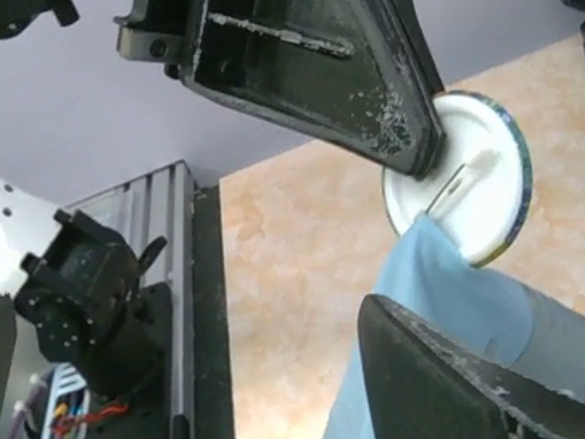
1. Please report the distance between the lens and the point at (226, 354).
56.1 cm
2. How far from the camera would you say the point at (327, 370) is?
50.9 cm
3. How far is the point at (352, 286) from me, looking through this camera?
56.3 cm
